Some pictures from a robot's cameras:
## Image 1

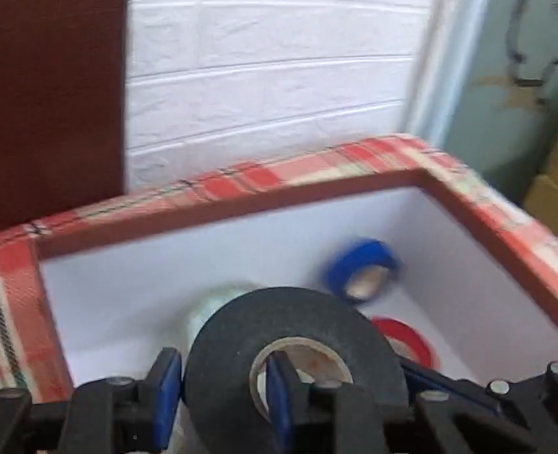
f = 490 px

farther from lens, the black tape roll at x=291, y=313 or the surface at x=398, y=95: The surface at x=398, y=95
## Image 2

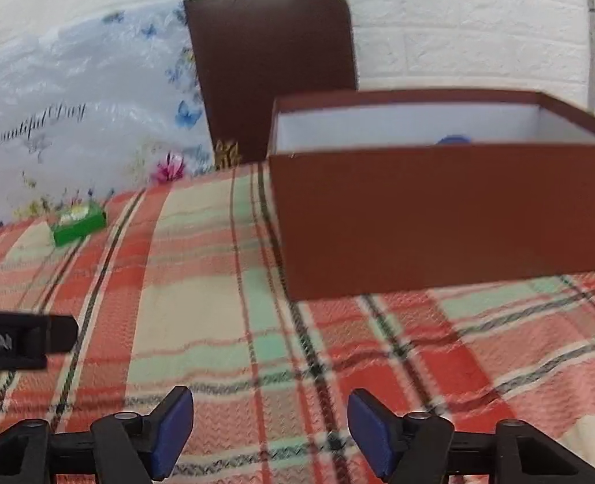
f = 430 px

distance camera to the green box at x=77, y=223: 0.416 m
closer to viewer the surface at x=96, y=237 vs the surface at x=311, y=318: The surface at x=311, y=318
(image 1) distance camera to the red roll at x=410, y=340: 0.339 m
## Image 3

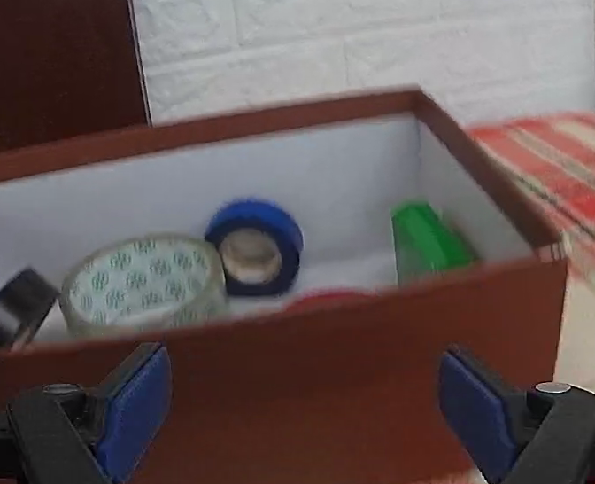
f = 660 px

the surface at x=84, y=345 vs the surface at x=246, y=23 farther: The surface at x=246, y=23
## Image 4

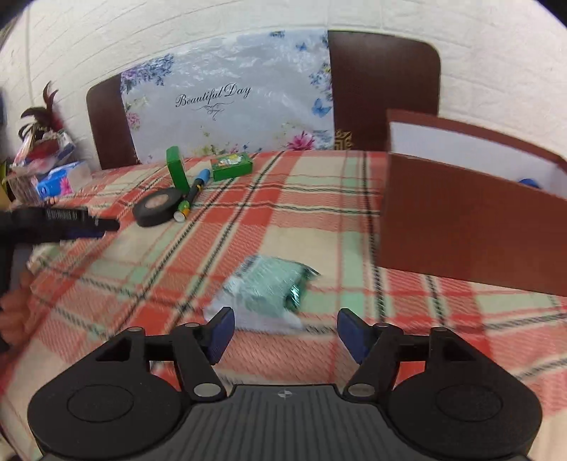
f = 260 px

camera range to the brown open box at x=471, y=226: 0.164 m
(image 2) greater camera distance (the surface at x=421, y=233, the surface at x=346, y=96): The surface at x=346, y=96
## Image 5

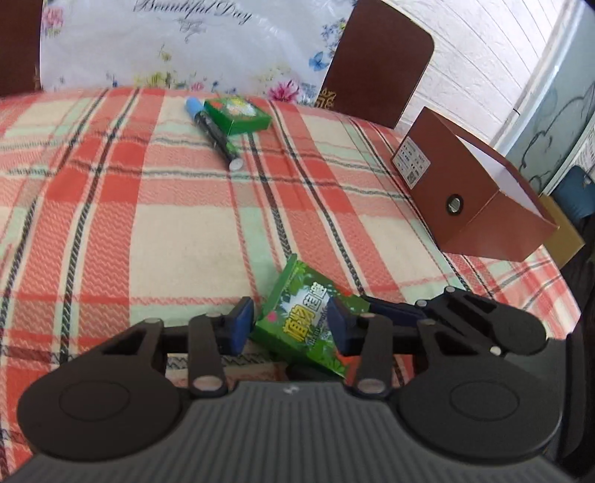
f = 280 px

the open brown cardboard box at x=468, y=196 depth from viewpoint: 0.256 m
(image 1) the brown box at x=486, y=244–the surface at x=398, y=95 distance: 0.445 m
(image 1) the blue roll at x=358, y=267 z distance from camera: 0.349 m
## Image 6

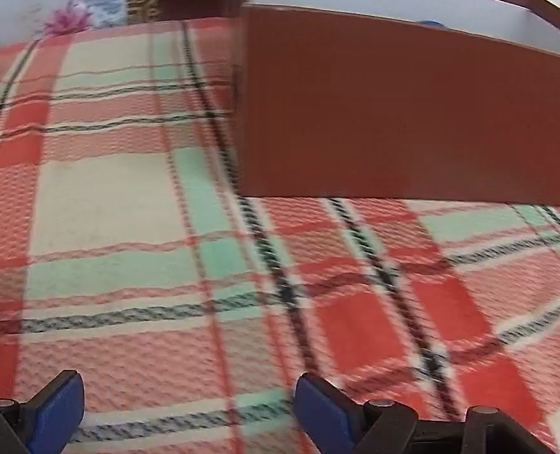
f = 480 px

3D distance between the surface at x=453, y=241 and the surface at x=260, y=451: 0.153 m
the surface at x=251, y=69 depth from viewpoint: 0.202 m
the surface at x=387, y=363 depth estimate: 0.177 m
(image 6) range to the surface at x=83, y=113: 0.305 m
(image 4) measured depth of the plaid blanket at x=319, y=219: 0.288 m
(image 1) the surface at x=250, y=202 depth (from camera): 0.291 m
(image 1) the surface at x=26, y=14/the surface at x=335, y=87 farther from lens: The surface at x=335, y=87
